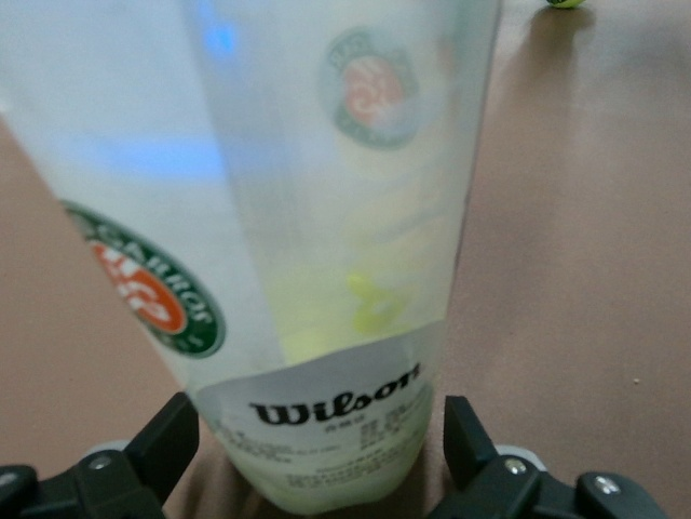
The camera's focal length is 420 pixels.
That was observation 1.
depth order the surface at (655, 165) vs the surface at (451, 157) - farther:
surface at (655, 165)
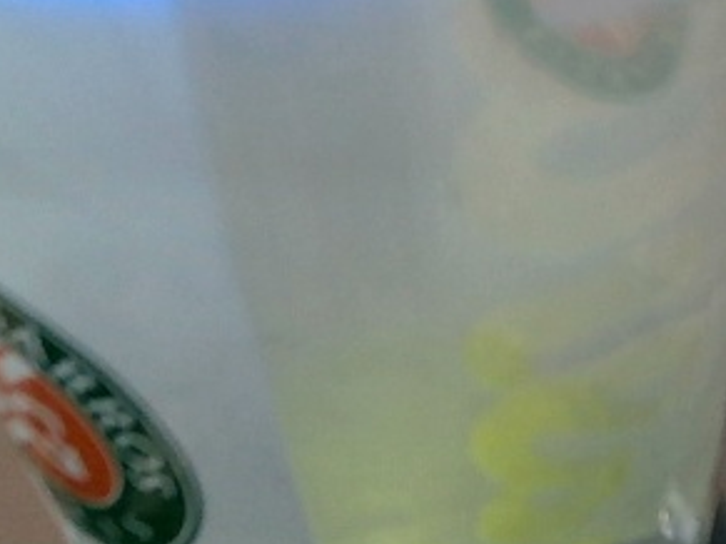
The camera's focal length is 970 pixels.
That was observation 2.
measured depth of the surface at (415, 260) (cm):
7
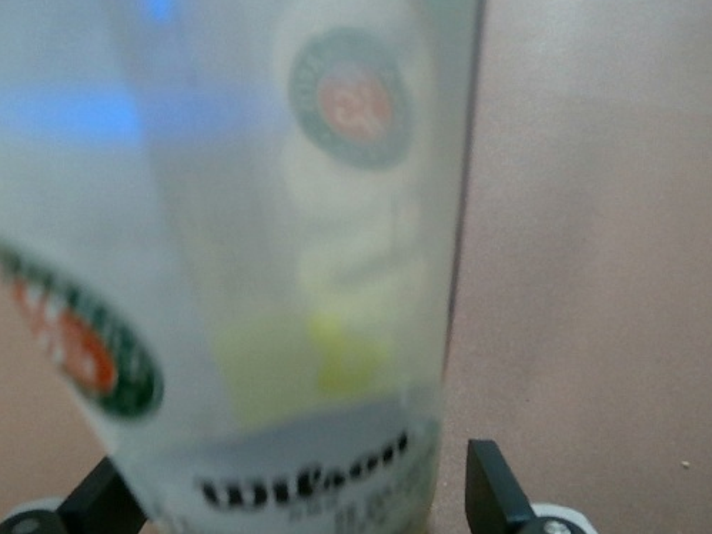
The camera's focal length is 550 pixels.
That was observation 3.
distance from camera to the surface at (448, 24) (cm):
20
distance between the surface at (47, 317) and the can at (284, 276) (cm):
4
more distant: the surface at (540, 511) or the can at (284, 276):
surface at (540, 511)
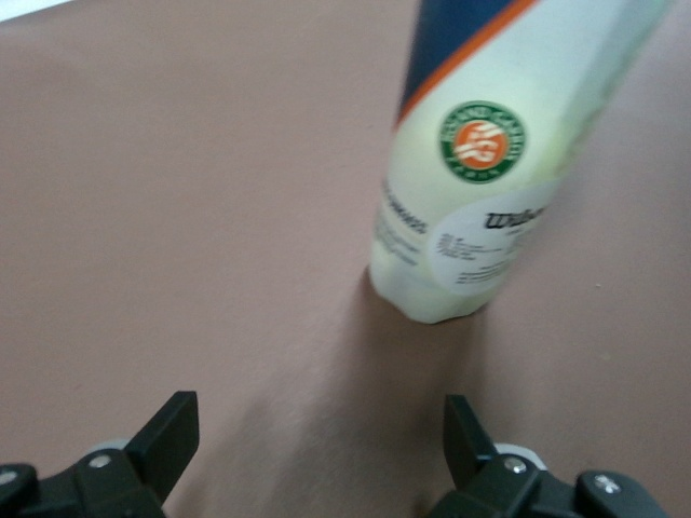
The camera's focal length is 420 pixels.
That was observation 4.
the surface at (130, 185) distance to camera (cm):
26
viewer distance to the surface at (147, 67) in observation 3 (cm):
7
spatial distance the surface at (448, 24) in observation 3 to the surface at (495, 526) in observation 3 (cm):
16
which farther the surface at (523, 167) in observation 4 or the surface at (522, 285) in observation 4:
surface at (522, 285) in observation 4
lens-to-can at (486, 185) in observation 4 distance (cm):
14
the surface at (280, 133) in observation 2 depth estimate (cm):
7
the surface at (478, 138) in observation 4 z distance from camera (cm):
13
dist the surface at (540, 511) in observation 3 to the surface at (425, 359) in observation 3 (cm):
8
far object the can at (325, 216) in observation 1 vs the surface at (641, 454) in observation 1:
surface at (641, 454) in observation 1
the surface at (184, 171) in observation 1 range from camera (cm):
6
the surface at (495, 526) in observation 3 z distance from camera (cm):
12
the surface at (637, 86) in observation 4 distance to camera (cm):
42
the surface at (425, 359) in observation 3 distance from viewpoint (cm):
11
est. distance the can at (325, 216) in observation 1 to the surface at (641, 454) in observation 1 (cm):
15
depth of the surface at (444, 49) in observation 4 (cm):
12
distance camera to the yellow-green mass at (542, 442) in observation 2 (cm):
9
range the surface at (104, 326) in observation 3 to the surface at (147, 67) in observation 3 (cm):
4
